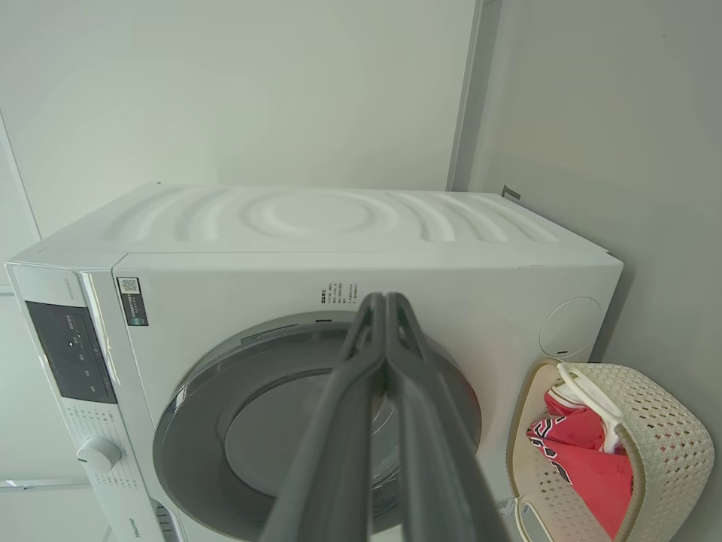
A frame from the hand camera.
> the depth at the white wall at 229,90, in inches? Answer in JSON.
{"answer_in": 36.1}
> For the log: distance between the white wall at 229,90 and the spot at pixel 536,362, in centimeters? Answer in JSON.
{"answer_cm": 89.7}
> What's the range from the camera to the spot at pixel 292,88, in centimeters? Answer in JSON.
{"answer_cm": 93.2}
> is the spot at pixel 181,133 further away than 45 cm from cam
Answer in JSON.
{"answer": true}
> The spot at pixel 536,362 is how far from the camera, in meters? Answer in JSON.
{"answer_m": 0.547}
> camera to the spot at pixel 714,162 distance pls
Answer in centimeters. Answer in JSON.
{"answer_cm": 42.6}
